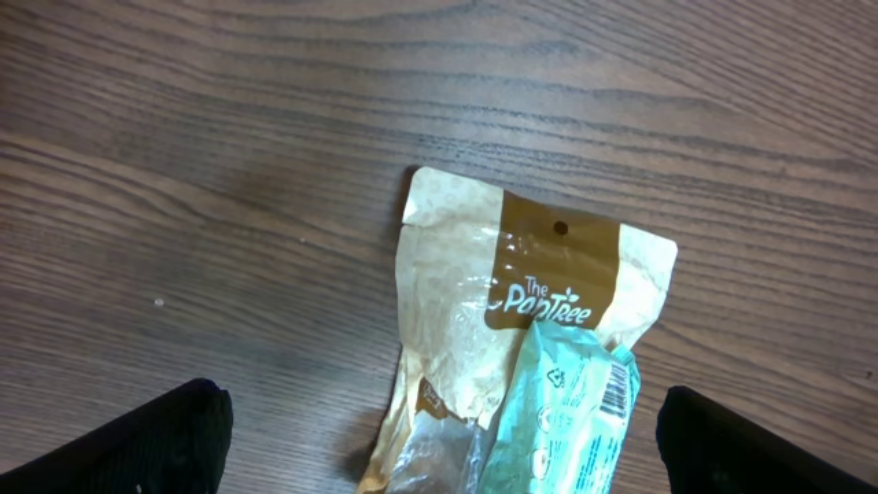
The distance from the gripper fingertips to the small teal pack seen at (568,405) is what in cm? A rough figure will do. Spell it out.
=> thirteen centimetres
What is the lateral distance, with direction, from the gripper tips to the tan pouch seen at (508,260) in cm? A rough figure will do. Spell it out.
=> three centimetres to the right
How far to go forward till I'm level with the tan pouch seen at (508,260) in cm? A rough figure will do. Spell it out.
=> eleven centimetres
